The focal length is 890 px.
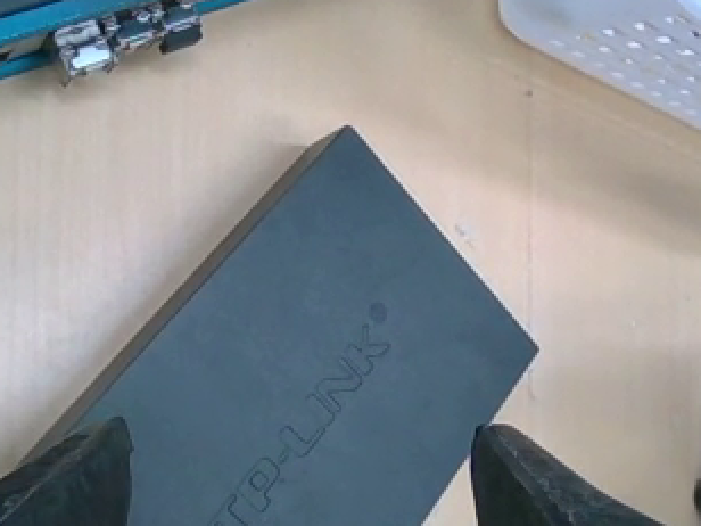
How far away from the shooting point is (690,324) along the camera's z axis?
37.1 cm

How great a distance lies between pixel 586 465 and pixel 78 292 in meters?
0.197

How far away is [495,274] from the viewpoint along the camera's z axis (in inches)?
12.67

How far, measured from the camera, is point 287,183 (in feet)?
0.871

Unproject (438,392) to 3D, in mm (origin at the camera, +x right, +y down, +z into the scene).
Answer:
(27, 40, 275)

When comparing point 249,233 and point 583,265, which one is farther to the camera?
point 583,265

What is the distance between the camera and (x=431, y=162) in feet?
1.033

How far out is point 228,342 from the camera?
0.241 meters

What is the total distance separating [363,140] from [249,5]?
5.8 cm

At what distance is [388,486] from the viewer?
26.0 centimetres

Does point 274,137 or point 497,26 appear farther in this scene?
point 497,26

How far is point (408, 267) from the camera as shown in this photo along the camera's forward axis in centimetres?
27.5

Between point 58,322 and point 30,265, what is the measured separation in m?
0.017

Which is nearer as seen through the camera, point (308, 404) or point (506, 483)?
point (506, 483)

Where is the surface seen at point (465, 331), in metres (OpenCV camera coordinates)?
(0.036, 0.022, 0.283)

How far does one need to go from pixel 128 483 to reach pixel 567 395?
216 millimetres

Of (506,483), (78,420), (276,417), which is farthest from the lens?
(276,417)

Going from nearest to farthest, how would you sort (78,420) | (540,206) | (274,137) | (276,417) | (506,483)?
(506,483) < (78,420) < (276,417) < (274,137) < (540,206)

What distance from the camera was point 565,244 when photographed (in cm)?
34.1

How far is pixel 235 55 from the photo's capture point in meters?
0.282

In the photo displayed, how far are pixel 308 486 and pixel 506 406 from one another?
98 mm

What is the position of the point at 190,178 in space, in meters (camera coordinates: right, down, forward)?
(-0.048, -0.025, 0.268)

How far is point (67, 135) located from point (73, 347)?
59mm
